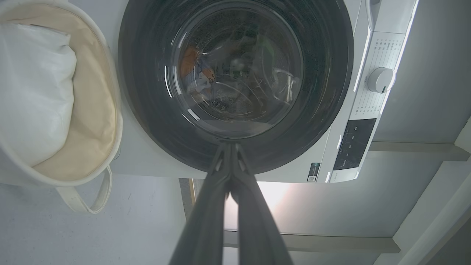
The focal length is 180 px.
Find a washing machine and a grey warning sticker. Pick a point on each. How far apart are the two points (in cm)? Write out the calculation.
Washing machine: at (264, 74), depth: about 43.5 cm
Grey warning sticker: at (314, 165), depth: about 50.8 cm
Offset across the image: about 27.9 cm
Depth offset = 50.8 - 43.5 = 7.3 cm
Distance = sqrt(offset across the image^2 + depth offset^2) = sqrt(27.9^2 + 7.3^2) = 28.8 cm
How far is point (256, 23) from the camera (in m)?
0.39
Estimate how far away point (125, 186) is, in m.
0.82
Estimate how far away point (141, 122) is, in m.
0.45
